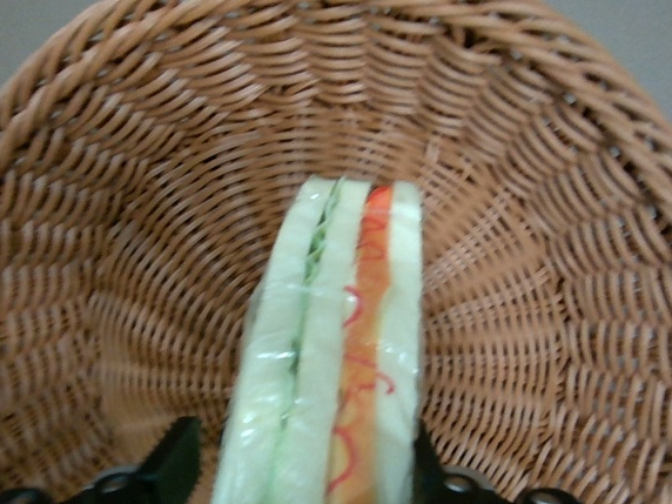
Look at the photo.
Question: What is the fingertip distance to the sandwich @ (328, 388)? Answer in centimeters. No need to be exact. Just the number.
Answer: 5

